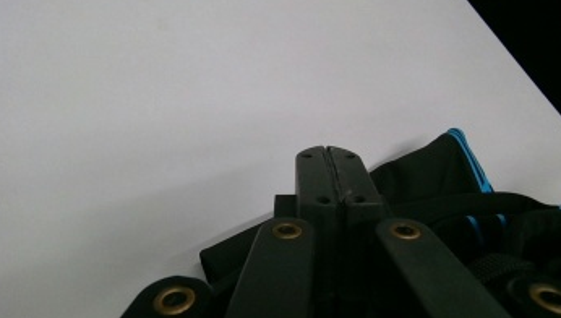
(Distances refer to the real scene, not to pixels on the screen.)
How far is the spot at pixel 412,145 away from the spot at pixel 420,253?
Approx. 19.4 cm.
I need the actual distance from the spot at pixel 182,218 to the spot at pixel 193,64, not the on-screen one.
Approx. 9.0 cm.
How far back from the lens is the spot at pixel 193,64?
Approx. 19.7 cm.
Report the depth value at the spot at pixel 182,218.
Approx. 15.0 cm.
